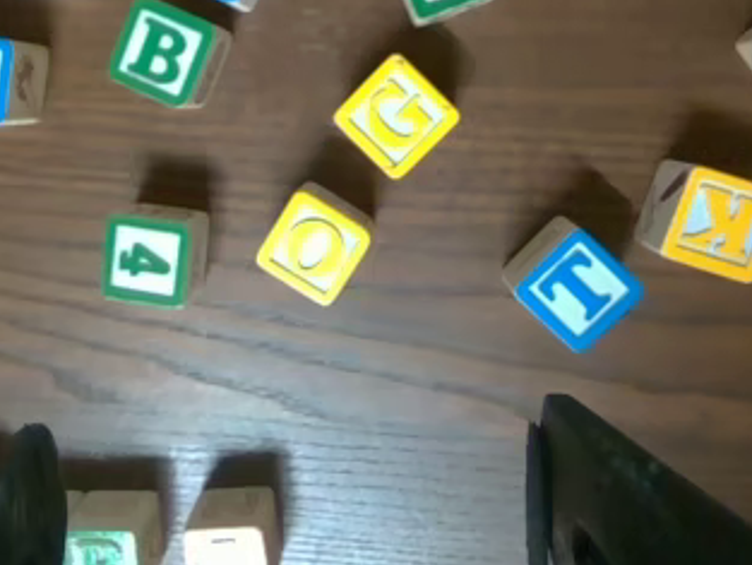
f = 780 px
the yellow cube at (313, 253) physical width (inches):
1.2
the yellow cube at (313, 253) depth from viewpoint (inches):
10.3
